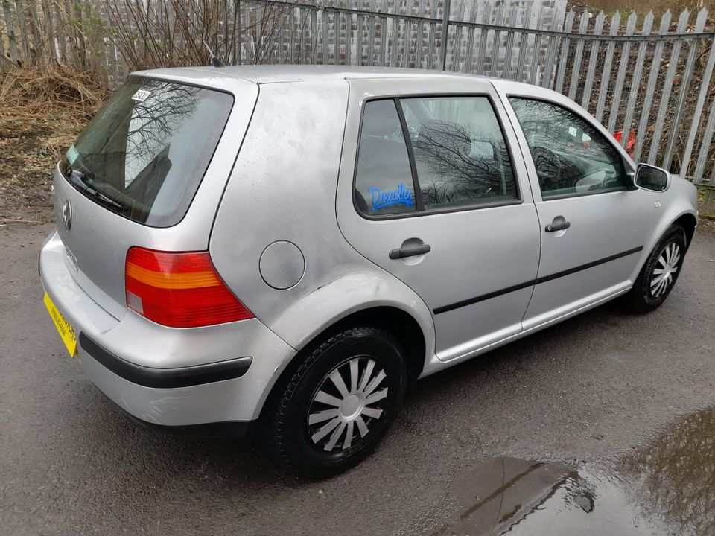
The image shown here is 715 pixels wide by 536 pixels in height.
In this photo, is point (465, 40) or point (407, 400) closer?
point (407, 400)

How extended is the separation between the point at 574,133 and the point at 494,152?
29.3 inches

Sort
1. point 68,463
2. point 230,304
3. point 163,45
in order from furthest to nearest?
point 163,45 > point 68,463 > point 230,304

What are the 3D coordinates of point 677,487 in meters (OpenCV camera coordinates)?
(1.41, 0.97, 2.48)

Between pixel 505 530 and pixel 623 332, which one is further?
pixel 623 332

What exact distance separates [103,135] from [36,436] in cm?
142

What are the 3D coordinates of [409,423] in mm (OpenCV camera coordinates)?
(262, 790, 2852)

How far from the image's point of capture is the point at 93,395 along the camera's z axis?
2924 millimetres

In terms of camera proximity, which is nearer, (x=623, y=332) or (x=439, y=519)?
(x=439, y=519)

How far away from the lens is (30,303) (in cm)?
383

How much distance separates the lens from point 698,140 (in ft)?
23.7

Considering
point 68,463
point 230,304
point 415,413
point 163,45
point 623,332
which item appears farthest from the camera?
point 163,45

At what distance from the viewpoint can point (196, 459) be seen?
2535 millimetres

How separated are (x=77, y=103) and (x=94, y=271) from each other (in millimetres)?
6113

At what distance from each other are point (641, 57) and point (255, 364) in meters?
6.31

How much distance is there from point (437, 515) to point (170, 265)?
144 centimetres

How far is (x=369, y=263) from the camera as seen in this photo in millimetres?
2262

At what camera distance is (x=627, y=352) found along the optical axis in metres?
3.62

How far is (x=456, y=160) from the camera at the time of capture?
263 centimetres

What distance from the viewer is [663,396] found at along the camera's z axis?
3154mm

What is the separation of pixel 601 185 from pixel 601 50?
14.4 ft

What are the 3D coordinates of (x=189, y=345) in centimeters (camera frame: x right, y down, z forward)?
(-58, 27, 193)

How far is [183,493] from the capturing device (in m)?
2.34
